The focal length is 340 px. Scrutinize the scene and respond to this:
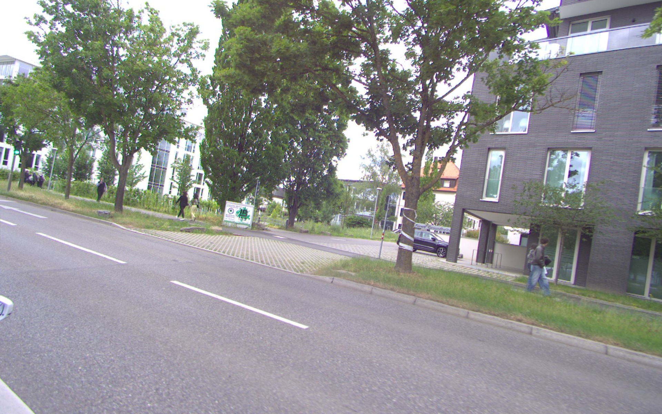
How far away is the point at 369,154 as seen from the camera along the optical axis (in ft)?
186

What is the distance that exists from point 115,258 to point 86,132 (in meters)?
18.3

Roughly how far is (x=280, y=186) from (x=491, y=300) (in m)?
22.7

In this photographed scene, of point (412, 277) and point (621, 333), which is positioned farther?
point (412, 277)

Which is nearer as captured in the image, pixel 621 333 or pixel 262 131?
pixel 621 333

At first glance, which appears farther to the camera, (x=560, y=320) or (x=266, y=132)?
(x=266, y=132)

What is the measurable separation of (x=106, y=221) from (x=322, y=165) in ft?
49.4

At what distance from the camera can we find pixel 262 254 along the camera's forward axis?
1141 centimetres

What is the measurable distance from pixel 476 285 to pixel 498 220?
15.4 meters

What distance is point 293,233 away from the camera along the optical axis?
24295 mm

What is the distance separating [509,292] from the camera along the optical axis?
356 inches

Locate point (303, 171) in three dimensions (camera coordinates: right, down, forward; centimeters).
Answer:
(-248, -369, 2904)

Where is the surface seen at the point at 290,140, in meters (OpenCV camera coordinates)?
(-3.18, -5.47, 25.47)

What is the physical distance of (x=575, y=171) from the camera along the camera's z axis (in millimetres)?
20035

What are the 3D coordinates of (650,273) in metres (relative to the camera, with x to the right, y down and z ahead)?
(14.07, 2.42, 15.07)

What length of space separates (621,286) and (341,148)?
18.7 meters

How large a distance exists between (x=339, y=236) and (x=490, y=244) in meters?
11.8

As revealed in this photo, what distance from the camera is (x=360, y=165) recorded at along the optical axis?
5834 cm

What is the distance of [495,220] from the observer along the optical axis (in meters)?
23.0

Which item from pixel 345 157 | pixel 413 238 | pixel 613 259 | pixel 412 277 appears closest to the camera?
pixel 412 277

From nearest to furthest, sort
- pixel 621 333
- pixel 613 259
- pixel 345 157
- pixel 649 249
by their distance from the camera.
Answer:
pixel 621 333 < pixel 613 259 < pixel 649 249 < pixel 345 157

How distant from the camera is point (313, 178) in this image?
88.1 feet

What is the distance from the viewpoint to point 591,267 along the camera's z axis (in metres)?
15.0
